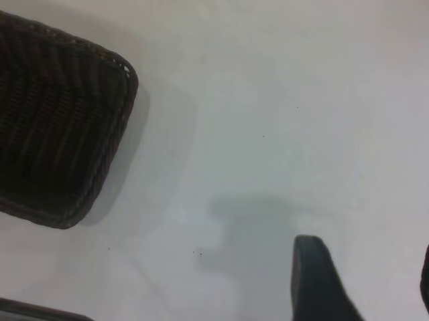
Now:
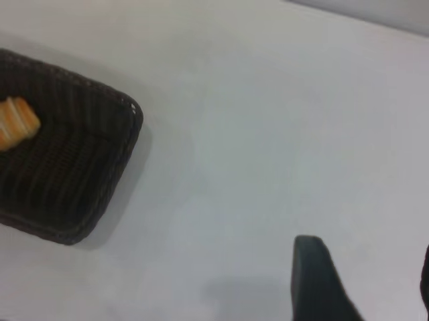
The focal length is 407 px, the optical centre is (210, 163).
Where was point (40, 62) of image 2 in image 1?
[17, 17]
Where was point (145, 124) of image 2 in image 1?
[141, 86]
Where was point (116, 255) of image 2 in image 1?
[117, 229]
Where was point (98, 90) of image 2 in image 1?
[85, 50]
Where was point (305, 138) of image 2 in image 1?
[323, 97]
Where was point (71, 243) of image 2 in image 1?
[66, 227]
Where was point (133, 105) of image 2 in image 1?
[126, 68]
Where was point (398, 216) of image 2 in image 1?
[422, 182]
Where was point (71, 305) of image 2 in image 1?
[72, 282]
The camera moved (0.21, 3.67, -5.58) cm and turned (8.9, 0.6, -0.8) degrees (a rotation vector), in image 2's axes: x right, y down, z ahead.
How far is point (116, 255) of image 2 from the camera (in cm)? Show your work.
Same point in image 1: (117, 229)
Lens distortion: small
Without the rotation = (117, 229) rotated by (-8.9, -0.6, 0.8) degrees = (107, 295)
Disparity in y = 295 - 255 = 40 px
Pixels from centre = 295 - 163 = 132 px
Depth = (focal length * move down - pixels from centre * move ahead) / disparity = (407 * 3.67 - 132 * (-5.58)) / 40 = (1493.69 - (-736.56)) / 40 = 2230.25 / 40 = 55.8 cm
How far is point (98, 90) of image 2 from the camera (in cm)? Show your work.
Same point in image 1: (85, 50)
Lens distortion: small
Without the rotation = (85, 50) rotated by (-8.9, -0.6, 0.8) degrees = (85, 114)
Disparity in y = 114 - 90 = 24 px
Pixels from centre = 114 - 163 = -49 px
Depth = (focal length * move down - pixels from centre * move ahead) / disparity = (407 * 3.67 - (-49) * (-5.58)) / 24 = (1493.69 - 273.42) / 24 = 1220.27 / 24 = 50.8 cm
